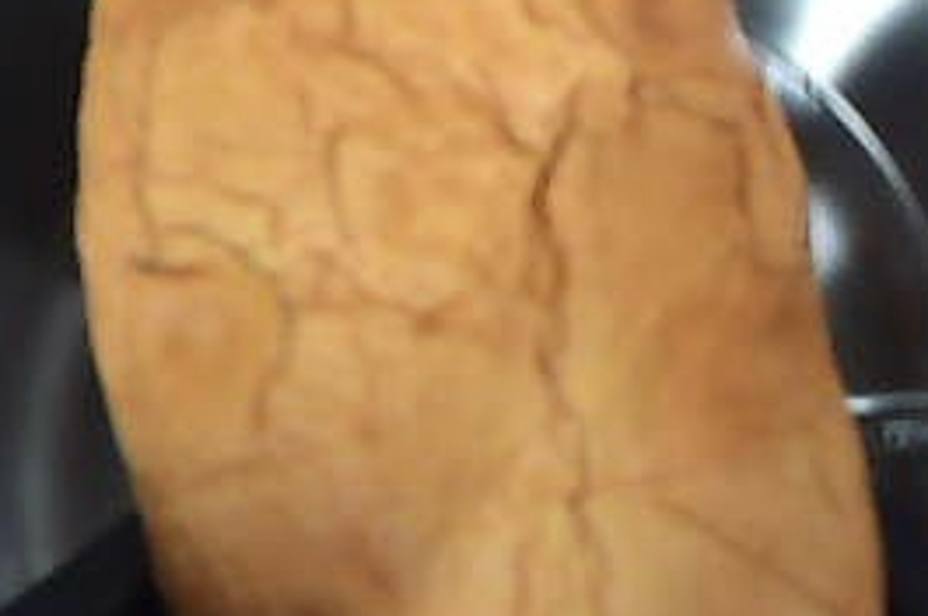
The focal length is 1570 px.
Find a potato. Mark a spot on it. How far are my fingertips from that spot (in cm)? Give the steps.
Where the fingertips would meet: at (513, 552), depth ≈ 12.3 cm
Potato: at (474, 355), depth ≈ 9.6 cm
Forward = object depth − fingertip depth = 9.6 − 12.3 = -2.7 cm
Right of the fingertips ≈ -0.3 cm
Down from the fingertips ≈ -1.9 cm
Total distance = √(forward² + right² + down²) = √((-2.7)² + (-0.3)² + (-1.9)²) = 3.3 cm
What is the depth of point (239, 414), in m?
0.10
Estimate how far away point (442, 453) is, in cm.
9.5
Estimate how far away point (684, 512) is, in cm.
9.5
